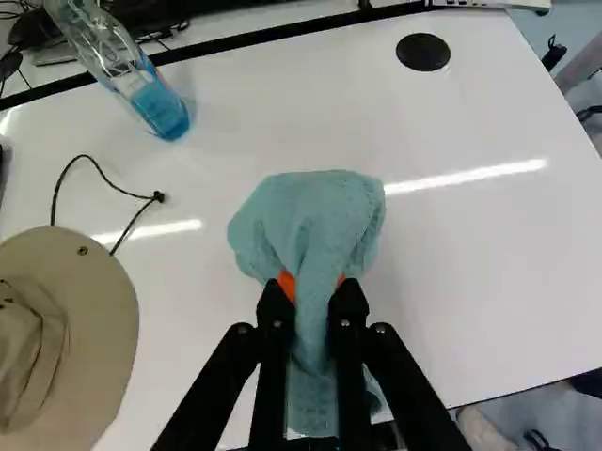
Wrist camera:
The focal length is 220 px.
The green towel near [310, 221] has a depth from the camera of 0.130 meters.
The vector from the point at [207, 330] to the green towel near [310, 221] has a length of 0.228 meters.
Measured from the camera, the closer of the point at [341, 31] and the bench near [470, 263] is the bench near [470, 263].
In the real scene, the bench near [470, 263] and the point at [146, 67] are separated by 0.468 meters, point to point.
Between the point at [146, 67] and the point at [251, 89], the greater distance from the camera belongs to the point at [251, 89].
The point at [251, 89] and the point at [307, 42] sit about 0.138 meters from each other.
Of the two, the point at [543, 29] and the point at [307, 42], the farther is the point at [543, 29].
A string stretched from the point at [341, 31] to the point at [543, 29] would measure 2.043 meters.
